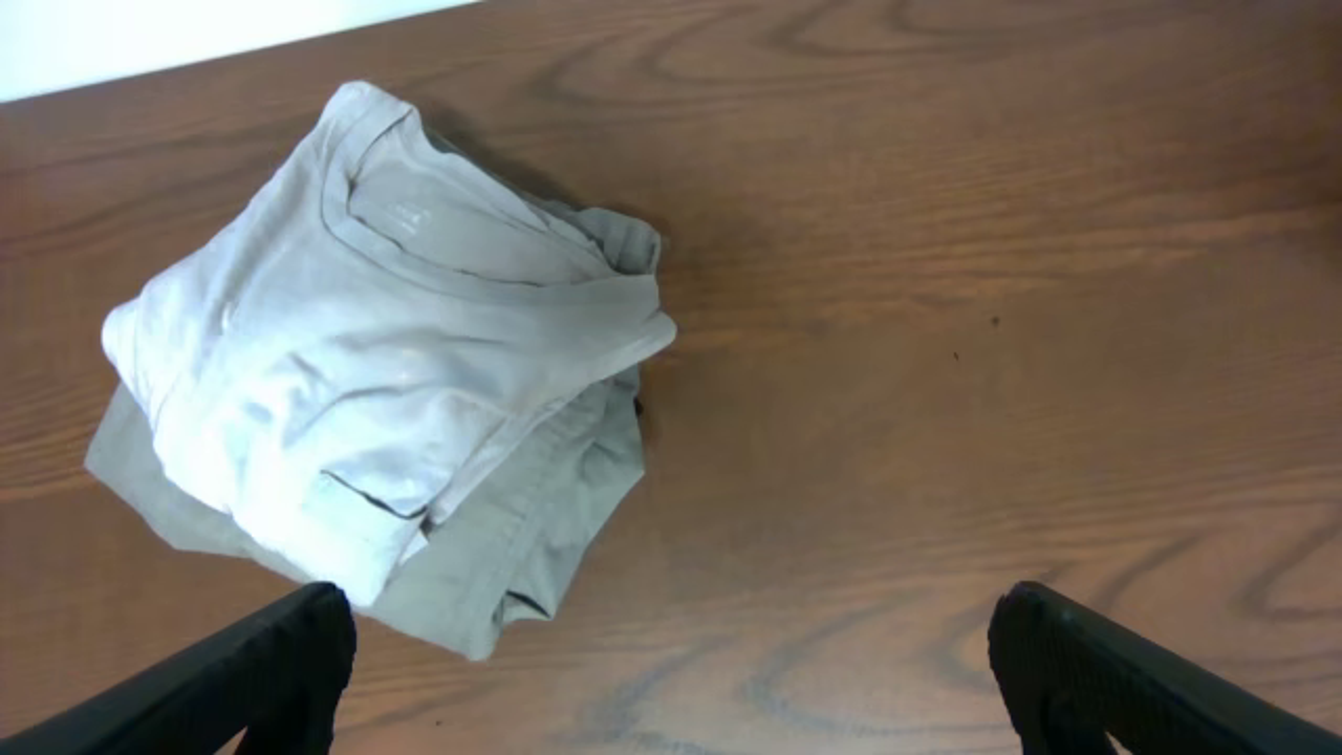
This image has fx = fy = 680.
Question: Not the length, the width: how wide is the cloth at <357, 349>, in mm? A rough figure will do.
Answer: around 203 mm

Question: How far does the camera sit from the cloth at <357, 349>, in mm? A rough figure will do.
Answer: around 306 mm

